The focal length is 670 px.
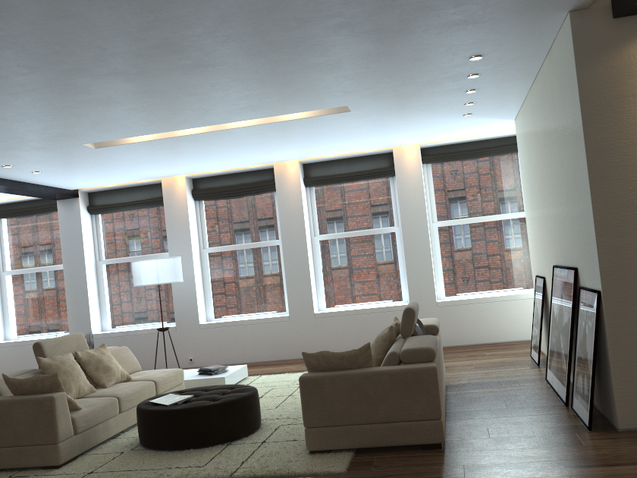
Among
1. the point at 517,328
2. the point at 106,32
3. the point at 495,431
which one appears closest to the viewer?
the point at 106,32

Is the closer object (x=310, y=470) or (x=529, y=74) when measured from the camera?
(x=310, y=470)

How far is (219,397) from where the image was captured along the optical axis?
5733 millimetres

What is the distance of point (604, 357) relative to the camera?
486 cm

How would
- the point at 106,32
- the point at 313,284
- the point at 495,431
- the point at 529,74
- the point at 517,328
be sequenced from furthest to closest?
1. the point at 313,284
2. the point at 517,328
3. the point at 529,74
4. the point at 495,431
5. the point at 106,32

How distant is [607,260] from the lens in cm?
471

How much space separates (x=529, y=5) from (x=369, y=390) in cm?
290

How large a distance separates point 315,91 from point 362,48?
1.19 m

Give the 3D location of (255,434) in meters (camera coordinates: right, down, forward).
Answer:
(-0.53, 1.64, 5.66)

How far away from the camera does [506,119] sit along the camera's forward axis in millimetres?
8629

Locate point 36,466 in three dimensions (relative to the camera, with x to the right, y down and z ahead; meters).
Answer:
(-2.25, 1.82, 5.38)

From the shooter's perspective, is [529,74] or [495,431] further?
[529,74]

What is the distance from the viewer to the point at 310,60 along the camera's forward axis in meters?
5.34

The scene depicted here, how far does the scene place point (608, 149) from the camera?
4.73m

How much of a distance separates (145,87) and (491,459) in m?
3.93

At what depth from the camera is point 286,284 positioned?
10.3 m

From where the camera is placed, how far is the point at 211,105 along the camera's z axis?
640 centimetres

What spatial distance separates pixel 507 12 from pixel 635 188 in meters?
1.53

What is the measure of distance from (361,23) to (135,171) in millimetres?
5871

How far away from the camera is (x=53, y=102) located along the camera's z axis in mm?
5791

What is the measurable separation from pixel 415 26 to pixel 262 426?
141 inches

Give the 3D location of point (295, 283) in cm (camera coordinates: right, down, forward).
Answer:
(-35, 68, 1025)

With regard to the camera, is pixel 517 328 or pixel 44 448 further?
pixel 517 328
